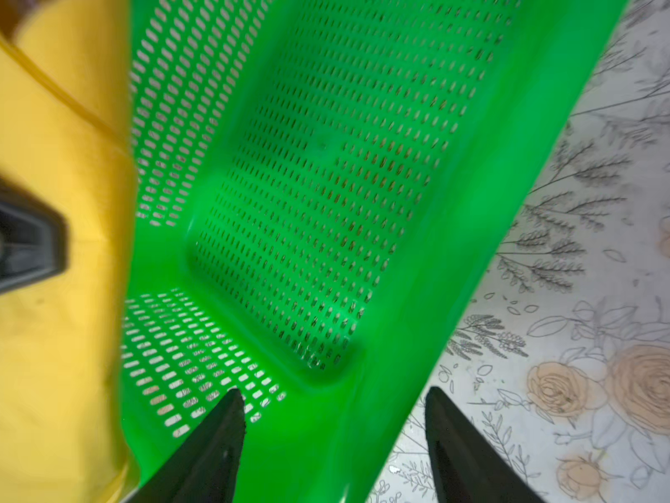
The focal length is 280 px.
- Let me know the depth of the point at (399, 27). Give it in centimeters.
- About 20.6 cm.
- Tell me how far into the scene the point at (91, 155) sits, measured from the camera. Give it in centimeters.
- About 7.0 cm.
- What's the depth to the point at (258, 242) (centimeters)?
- About 23.8 cm.
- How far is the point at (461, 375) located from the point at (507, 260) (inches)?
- About 2.8 in.
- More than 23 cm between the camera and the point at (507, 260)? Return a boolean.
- False
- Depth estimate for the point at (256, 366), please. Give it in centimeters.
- About 20.7 cm.
